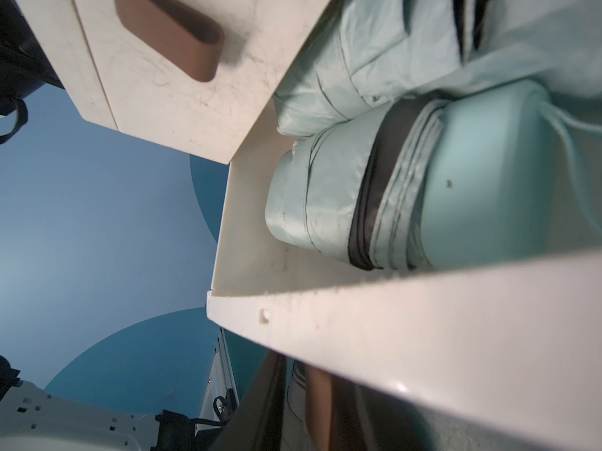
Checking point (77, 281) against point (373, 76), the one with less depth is point (373, 76).
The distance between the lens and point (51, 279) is 591 mm.
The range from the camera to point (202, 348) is 760 mm.
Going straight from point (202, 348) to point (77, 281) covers 348 mm.
